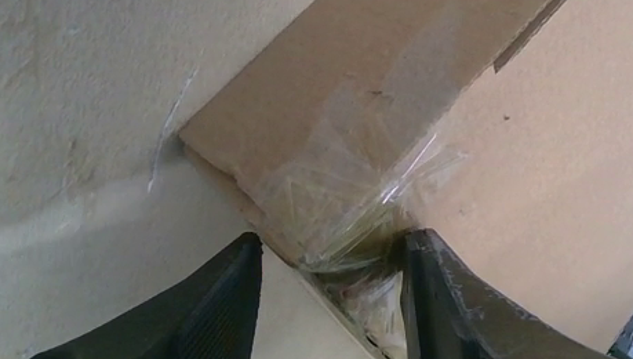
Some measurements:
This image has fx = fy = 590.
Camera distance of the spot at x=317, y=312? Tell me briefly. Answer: Estimated at 24.3 cm.
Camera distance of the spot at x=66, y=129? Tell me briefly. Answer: Estimated at 14.6 cm.
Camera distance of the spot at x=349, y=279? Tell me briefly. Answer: Estimated at 13.5 cm.
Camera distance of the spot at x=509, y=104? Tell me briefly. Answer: Estimated at 14.3 cm.
